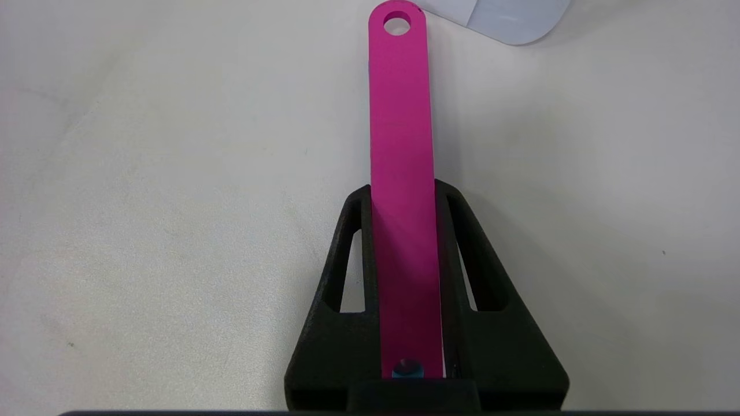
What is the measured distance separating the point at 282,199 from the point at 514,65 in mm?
97

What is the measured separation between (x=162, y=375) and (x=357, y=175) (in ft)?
0.30

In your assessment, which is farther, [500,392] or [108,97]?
[108,97]

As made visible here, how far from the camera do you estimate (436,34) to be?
140mm

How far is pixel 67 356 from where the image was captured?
123mm

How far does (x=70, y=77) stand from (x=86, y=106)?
1.4 centimetres

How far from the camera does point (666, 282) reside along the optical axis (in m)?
0.12

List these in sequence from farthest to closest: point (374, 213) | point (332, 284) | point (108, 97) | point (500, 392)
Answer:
point (108, 97), point (374, 213), point (332, 284), point (500, 392)

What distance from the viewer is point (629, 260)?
0.402 feet

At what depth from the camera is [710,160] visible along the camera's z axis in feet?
0.42

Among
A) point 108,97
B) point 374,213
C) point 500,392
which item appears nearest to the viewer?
point 500,392

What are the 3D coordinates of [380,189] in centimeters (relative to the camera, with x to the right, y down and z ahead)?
(0.2, -0.7, 11.8)

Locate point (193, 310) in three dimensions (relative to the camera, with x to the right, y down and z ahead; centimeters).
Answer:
(-6.0, 3.2, 12.4)

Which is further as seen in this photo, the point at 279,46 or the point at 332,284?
the point at 279,46

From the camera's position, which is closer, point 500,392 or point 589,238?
point 500,392

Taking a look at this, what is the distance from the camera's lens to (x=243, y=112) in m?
0.14

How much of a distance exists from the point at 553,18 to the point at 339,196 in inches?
3.74

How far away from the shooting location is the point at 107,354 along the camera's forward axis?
12.3 cm

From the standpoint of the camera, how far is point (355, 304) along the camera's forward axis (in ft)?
0.41

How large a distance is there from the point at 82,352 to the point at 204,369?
4.2 centimetres

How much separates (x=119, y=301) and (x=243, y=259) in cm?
4.4

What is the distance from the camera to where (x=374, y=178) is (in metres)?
0.12

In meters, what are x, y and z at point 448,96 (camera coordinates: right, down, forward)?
(0.027, -0.042, 0.135)
